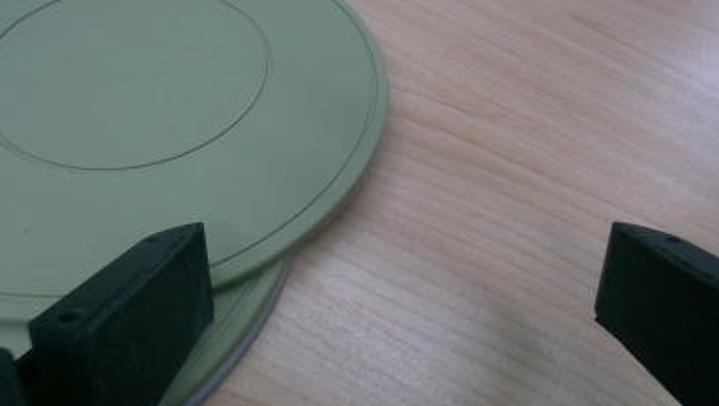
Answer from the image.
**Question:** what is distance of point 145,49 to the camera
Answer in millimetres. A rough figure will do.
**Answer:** around 122 mm

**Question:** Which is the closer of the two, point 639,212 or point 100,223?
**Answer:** point 100,223

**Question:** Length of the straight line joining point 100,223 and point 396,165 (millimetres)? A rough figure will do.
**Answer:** around 87 mm

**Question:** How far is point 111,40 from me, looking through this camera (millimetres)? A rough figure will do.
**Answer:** around 122 mm

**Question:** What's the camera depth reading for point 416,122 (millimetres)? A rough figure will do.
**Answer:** around 150 mm

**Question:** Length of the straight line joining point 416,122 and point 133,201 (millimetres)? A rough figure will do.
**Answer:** around 96 mm

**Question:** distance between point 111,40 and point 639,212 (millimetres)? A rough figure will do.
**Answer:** around 180 mm

